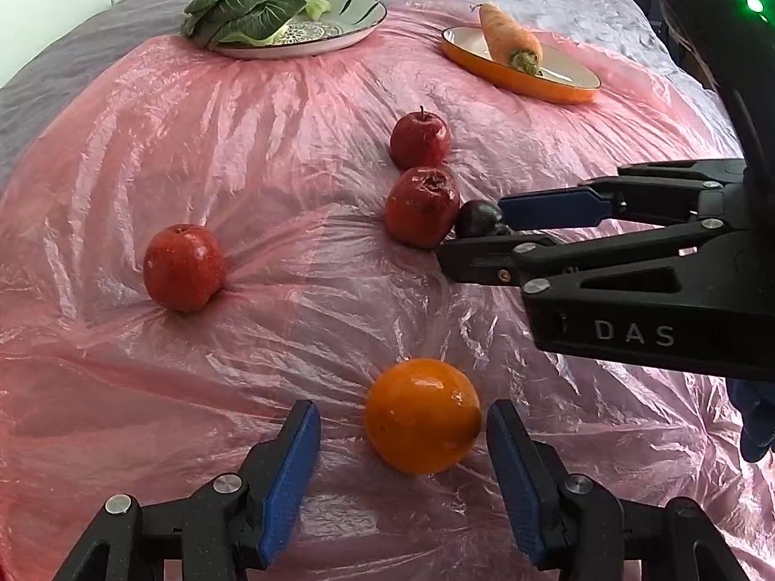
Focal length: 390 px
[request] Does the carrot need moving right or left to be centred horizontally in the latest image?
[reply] left
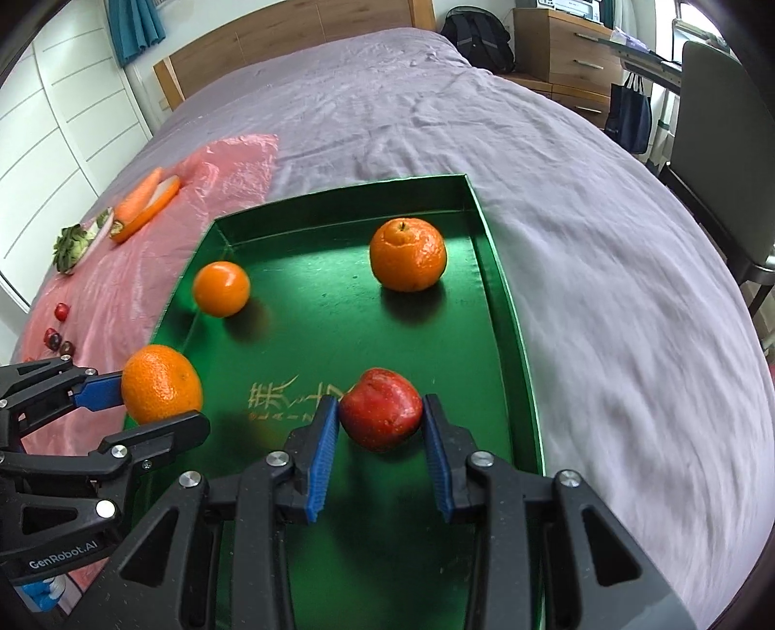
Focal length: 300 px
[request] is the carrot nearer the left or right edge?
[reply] left
